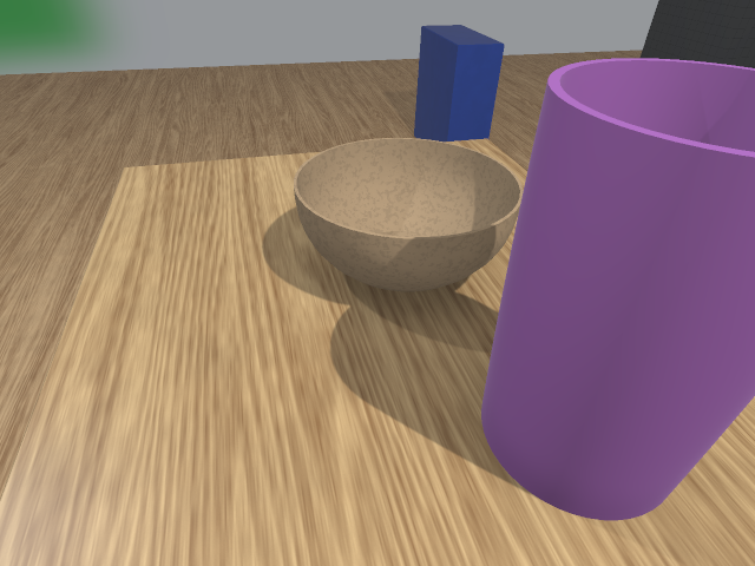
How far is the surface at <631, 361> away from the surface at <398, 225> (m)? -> 0.339
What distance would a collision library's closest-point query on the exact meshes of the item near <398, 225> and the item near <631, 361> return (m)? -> 0.058
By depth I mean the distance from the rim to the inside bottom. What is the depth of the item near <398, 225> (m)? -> 0.084
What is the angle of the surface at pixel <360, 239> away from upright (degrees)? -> 1
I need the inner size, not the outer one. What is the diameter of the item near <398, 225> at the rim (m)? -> 0.193
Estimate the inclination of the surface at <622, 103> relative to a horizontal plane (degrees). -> 90
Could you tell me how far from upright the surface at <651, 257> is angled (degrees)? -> 1
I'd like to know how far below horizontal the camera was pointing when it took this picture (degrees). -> 37
